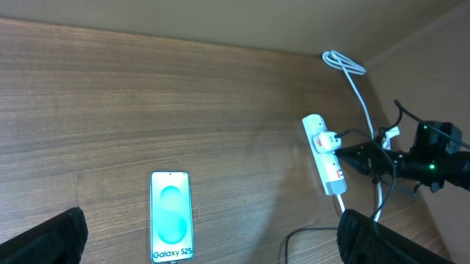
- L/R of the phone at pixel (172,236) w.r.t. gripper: Left
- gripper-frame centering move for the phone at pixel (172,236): Left 7.2 centimeters; down 27.0 centimeters
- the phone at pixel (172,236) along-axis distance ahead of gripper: 23.3 centimeters
